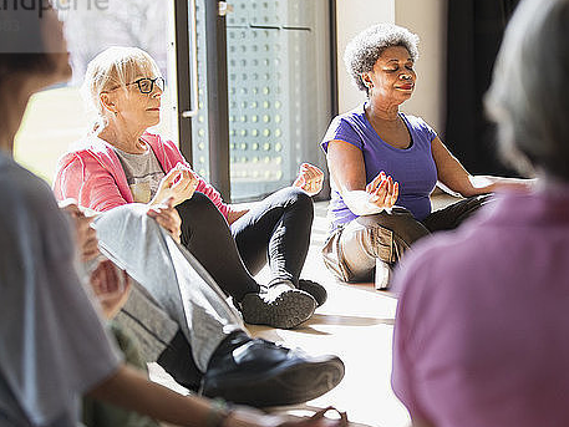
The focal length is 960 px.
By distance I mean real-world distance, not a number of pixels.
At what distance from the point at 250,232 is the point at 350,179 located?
0.52 m

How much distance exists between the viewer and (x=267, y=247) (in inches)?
136

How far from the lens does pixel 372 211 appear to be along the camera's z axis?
3559mm

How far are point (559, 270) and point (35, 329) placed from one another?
525 millimetres

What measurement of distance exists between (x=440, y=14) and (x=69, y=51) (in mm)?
7029

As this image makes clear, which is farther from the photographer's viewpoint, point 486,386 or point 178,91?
point 178,91

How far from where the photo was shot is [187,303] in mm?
2277

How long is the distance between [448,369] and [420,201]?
3.00 m

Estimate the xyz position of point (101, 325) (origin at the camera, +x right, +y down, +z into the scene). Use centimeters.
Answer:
(-20, 12, 106)

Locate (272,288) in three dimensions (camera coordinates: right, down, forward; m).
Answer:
(-0.04, 0.26, 3.29)

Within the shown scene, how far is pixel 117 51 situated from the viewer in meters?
3.12

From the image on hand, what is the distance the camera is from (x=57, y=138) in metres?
5.14

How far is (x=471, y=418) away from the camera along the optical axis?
0.93 meters

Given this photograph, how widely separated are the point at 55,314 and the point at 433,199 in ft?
20.9

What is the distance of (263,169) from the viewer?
22.5 feet

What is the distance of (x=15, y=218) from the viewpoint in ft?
3.30

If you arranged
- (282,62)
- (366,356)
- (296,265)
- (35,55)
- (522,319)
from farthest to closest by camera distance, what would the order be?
(282,62)
(296,265)
(366,356)
(35,55)
(522,319)

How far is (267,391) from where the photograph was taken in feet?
7.20

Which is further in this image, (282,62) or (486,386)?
(282,62)

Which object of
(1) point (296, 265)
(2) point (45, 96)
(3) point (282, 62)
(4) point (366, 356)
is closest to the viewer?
(4) point (366, 356)

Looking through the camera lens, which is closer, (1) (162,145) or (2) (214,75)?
(1) (162,145)

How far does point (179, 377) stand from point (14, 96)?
50.1 inches

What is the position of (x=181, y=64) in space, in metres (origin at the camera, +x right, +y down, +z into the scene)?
(-0.58, -0.84, 5.43)
